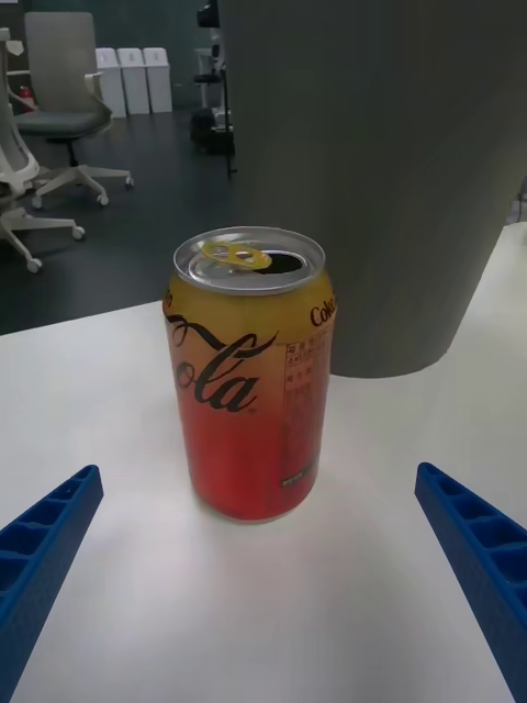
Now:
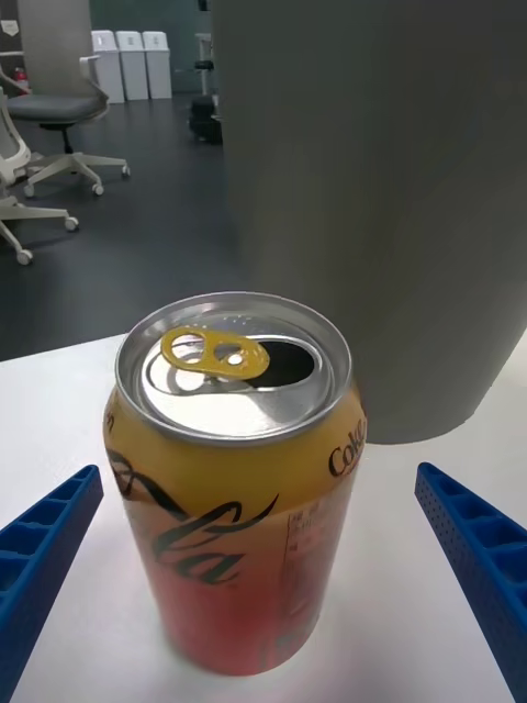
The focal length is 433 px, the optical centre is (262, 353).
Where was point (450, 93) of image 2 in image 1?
[394, 88]
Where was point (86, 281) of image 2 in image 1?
[94, 287]
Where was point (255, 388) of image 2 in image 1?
[262, 274]
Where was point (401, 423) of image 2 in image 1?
[380, 358]
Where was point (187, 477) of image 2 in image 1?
[222, 318]
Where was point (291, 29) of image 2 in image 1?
[282, 47]
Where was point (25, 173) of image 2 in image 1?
[32, 186]
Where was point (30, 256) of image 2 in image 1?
[39, 264]
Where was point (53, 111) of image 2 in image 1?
[59, 126]
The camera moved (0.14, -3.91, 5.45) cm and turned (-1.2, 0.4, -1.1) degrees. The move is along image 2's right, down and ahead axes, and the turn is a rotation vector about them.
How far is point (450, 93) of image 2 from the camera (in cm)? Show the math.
Match in image 1: (394, 88)
Lens distortion: small
Without the rotation = (394, 88) rotated by (1.2, -0.4, 1.1) degrees = (398, 79)
Parallax in x = 398 − 450 = -52 px
Pixels from centre = 398 − 262 = 136 px
Depth = (focal length × move right − pixels from centre × move ahead) / parallax = (433 × 0.14 − 136 × 5.45) / (-52) = (60.62 − 741.2) / (-52) = -680.58 / (-52) = 13.1 cm
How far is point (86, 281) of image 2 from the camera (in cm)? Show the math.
Match in image 1: (94, 287)
Lens distortion: small
Without the rotation = (94, 287) rotated by (1.2, -0.4, 1.1) degrees = (91, 274)
Parallax in y = 274 − 281 = -7 px, too small to triangulate
Estimated depth ≈ 177.7 cm
